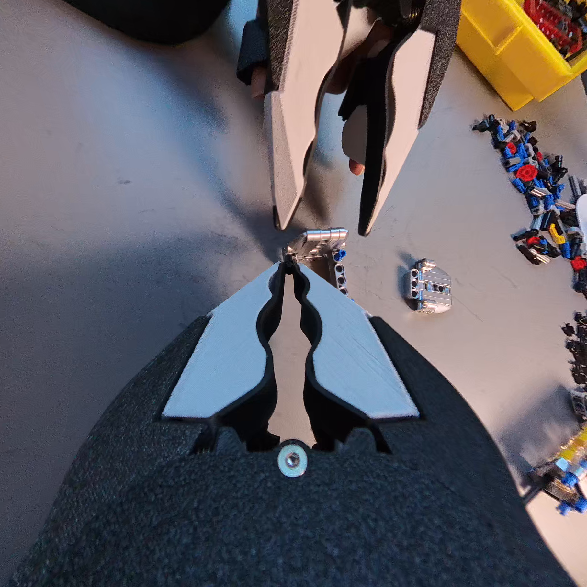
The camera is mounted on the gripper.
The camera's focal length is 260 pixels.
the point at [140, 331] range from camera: 6.0 in
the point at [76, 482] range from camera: 2.0 in
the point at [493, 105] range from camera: 11.0 in
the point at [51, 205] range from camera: 6.0 in
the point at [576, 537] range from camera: 7.7 in
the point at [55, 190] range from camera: 6.1 in
